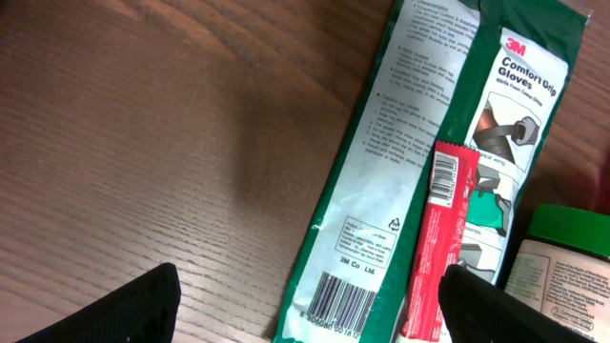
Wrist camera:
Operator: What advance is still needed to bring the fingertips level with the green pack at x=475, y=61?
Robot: 0.141 m
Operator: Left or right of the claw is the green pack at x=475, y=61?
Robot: Right
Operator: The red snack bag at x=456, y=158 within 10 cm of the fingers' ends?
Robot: No
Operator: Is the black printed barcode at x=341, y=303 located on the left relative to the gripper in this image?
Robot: No
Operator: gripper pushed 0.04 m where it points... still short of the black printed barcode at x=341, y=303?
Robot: Yes
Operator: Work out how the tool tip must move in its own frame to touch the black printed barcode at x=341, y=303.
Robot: Right: 0.022 m; down: 0.086 m; forward: 0.065 m
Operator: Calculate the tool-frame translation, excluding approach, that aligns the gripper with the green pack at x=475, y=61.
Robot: Right: 0.110 m; up: 0.049 m
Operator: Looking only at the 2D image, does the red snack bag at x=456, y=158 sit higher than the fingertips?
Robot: Yes
